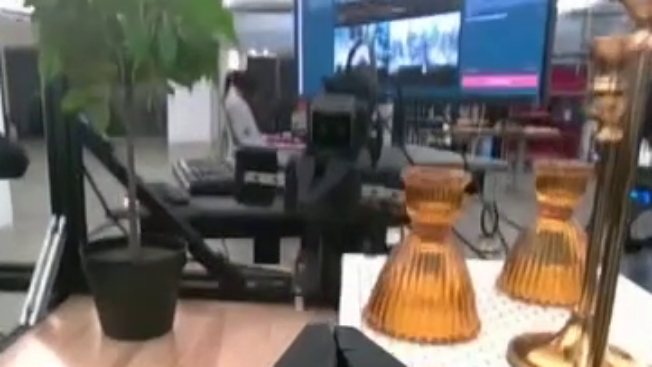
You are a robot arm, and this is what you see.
> Is the dark pot at 134,281 too wide relative to a 0.043 metres gripper opening? Return a boolean.
true
> Does the plant at 134,28 have to shift right or left so it's in the horizontal middle of the photo?
right
> Picture the camera frozen in place: which way must the dark pot at 134,281 move to reach the horizontal centre of the image?
right
> Relative to the photo, should the plant at 134,28 be pushed down or up so it arrives at the dark pot at 134,281?
down
